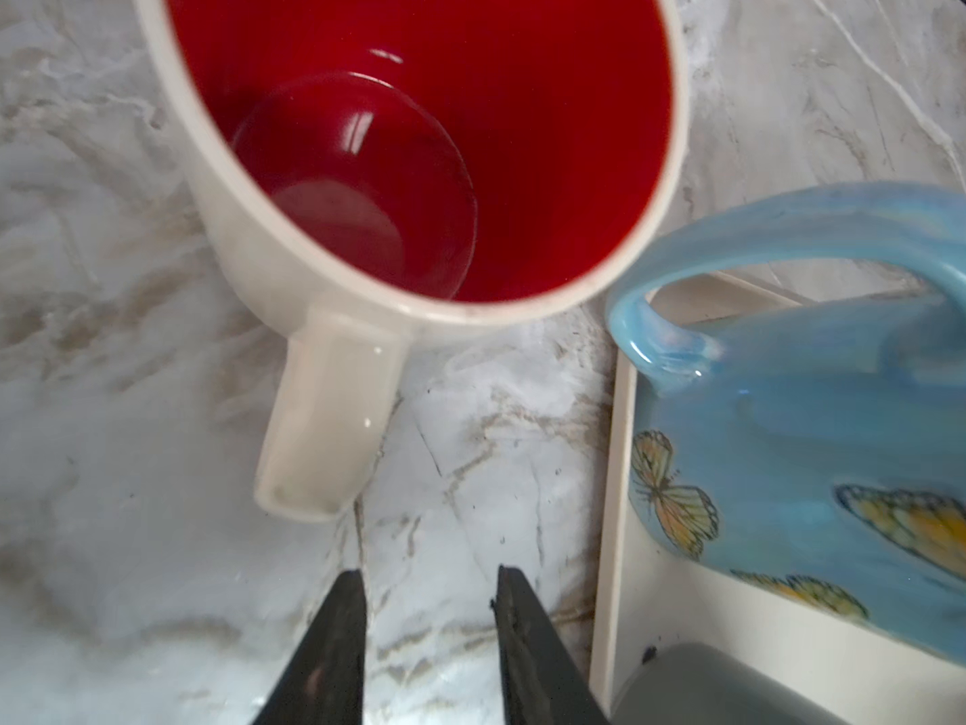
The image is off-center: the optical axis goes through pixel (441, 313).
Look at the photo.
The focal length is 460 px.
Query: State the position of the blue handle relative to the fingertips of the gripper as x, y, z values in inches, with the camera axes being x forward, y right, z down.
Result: (-0.7, 3.2, -2.7)
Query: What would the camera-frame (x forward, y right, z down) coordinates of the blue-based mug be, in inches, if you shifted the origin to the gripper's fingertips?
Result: (0.0, 3.5, -1.0)
